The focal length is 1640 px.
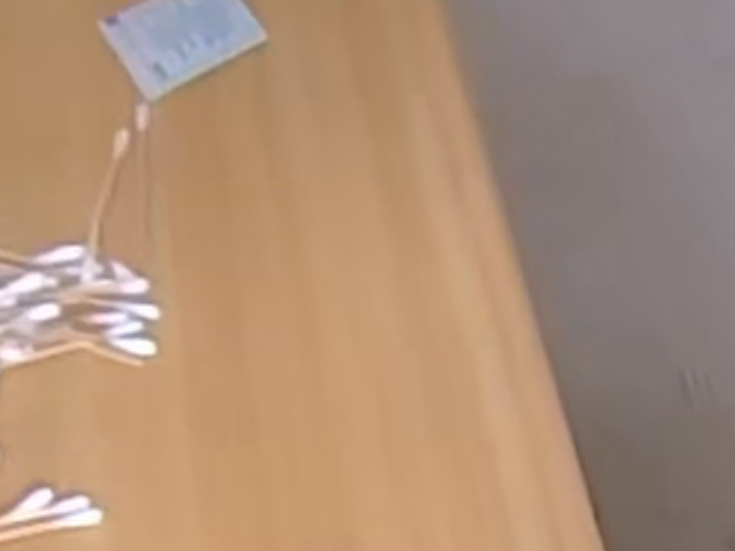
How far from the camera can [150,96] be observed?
609 mm

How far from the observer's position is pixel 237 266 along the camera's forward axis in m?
0.553

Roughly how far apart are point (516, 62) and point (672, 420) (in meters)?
0.533

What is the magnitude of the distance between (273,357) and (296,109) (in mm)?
112

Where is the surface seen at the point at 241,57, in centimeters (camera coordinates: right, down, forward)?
(-4.6, -8.1, 61.2)

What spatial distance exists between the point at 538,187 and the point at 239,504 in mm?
1019

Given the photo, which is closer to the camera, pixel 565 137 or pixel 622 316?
pixel 622 316

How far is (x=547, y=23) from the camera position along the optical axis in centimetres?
151.3

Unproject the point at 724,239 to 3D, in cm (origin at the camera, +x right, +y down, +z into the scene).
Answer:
(25.8, -2.6, 117.1)

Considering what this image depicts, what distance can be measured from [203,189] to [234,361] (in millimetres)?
78

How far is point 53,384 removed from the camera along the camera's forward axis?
530 millimetres

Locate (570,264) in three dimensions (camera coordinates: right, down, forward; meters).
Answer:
(0.144, -0.008, 1.166)

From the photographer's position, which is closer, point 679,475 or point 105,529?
point 105,529

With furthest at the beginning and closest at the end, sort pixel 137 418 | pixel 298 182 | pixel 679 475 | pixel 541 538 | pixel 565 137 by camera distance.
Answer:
pixel 565 137 > pixel 679 475 > pixel 298 182 > pixel 137 418 > pixel 541 538

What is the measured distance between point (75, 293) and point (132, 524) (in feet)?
0.303

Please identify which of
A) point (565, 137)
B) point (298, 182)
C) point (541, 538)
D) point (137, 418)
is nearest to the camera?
point (541, 538)

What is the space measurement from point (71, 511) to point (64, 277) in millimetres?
90

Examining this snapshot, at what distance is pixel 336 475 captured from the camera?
19.52 inches

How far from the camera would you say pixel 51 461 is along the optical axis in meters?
0.511

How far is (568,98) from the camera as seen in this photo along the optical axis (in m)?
1.506

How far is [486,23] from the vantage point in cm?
150.3

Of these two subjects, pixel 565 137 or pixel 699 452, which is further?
pixel 565 137

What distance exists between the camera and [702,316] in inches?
44.12
